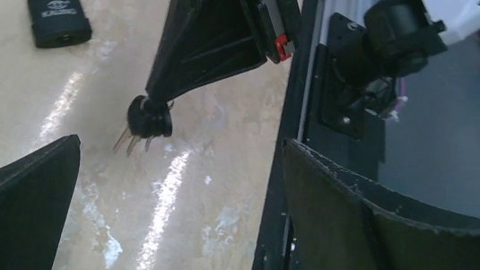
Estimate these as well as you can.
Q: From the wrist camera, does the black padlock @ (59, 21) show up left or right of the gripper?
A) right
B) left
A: B) left
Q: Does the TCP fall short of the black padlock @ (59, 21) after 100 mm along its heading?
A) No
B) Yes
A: B) Yes
